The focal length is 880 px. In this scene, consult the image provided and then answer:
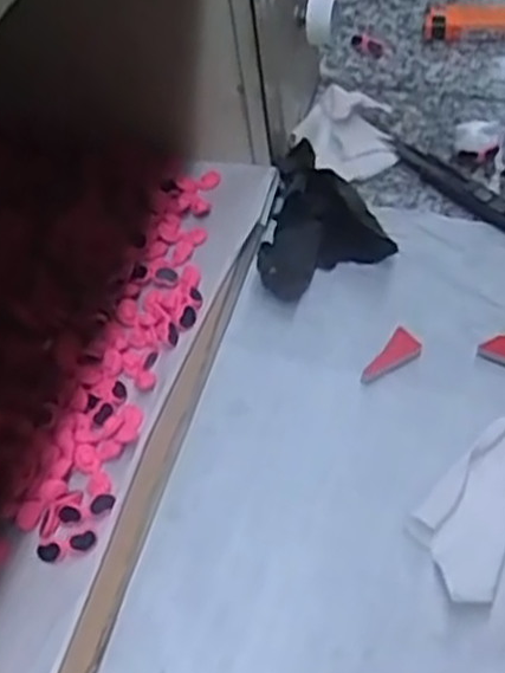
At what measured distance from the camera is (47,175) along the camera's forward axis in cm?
47.1

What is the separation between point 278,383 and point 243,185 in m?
0.12

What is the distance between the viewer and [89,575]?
337 mm

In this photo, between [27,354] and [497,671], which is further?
[27,354]

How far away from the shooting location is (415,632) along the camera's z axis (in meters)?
0.33

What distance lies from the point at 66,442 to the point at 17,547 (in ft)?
0.15

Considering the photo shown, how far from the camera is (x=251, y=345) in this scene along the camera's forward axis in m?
0.42

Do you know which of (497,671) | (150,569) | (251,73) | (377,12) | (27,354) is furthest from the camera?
(377,12)

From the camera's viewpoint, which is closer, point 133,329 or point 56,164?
point 133,329

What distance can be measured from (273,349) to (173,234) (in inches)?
3.07

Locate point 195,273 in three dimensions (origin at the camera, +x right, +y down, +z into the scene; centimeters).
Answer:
(-2.6, -2.9, 42.8)

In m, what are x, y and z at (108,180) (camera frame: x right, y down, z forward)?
(-0.072, -0.078, 0.468)

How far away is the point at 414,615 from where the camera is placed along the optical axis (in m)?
0.33

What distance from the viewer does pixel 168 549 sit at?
36.0cm

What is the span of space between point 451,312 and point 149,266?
14.7cm

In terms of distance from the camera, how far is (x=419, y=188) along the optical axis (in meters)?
0.48

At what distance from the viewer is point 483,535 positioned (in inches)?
13.44

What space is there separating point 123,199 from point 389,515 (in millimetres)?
213

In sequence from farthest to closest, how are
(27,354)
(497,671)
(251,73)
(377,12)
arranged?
(377,12), (251,73), (27,354), (497,671)

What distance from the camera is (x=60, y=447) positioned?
369 mm

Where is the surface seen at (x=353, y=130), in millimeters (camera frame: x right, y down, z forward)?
(57, -115, 505)

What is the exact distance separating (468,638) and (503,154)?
27.7cm

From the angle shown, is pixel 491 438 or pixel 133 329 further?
pixel 133 329
